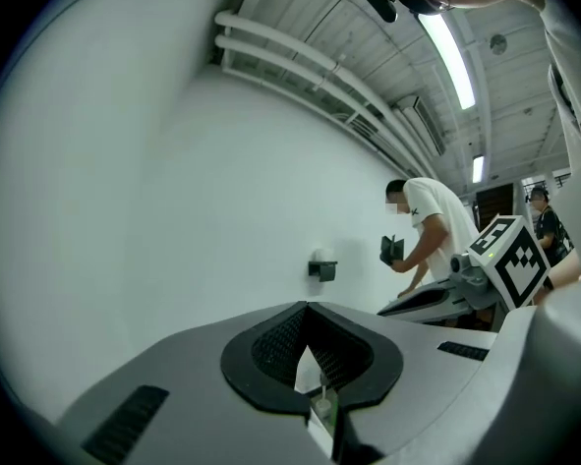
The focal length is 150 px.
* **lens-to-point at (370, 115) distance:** 112.1 cm
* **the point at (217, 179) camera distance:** 76.6 cm
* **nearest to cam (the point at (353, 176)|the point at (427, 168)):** the point at (353, 176)
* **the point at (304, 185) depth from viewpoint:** 103.7 cm
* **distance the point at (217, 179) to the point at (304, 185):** 57.5 cm
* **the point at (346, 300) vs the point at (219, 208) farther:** the point at (346, 300)
